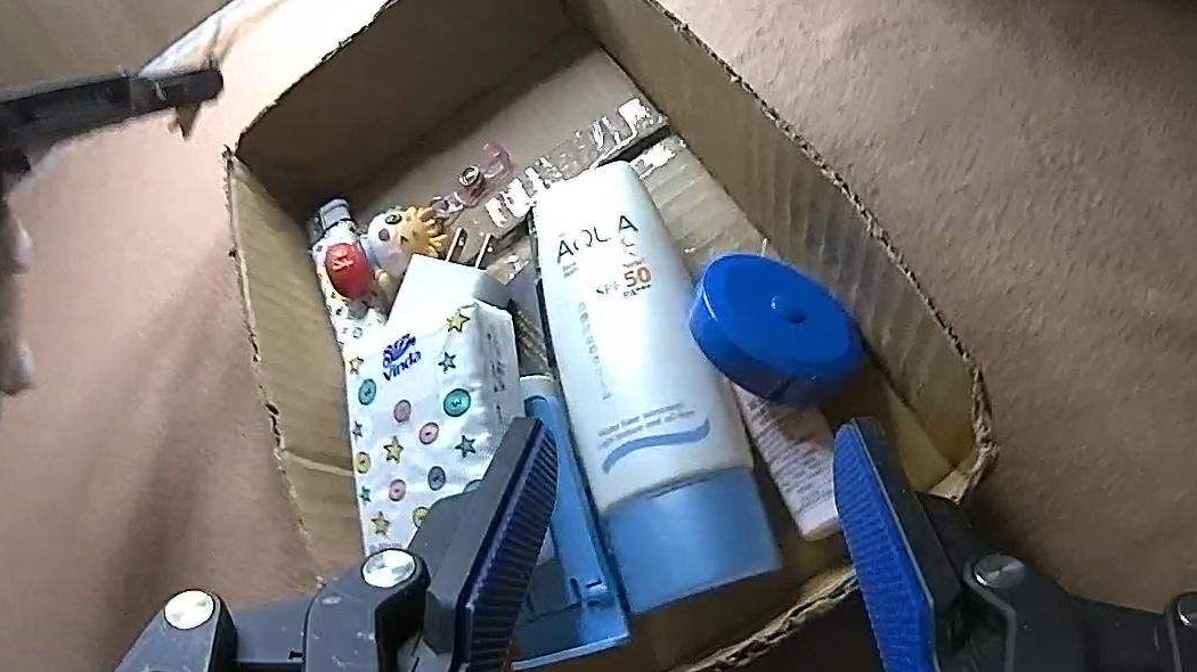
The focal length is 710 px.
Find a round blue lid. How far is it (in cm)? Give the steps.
Pixel: (775, 330)
Endpoints: (707, 265), (834, 392)
Size in pixels = √((834 − 707)² + (392 − 265)²) = 180 px
Real size ≈ 4.9 cm
Depth = focal length × real size / size in pixels = 710 × 4.9 / 180 = 19.3 cm
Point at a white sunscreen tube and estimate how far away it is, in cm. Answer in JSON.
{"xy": [644, 376], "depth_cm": 19.0}
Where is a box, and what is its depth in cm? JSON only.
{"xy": [772, 133], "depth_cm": 19.0}
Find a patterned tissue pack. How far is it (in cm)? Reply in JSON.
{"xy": [428, 410], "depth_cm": 17.7}
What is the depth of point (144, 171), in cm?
37.7
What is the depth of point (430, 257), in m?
0.253
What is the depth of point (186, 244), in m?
0.327
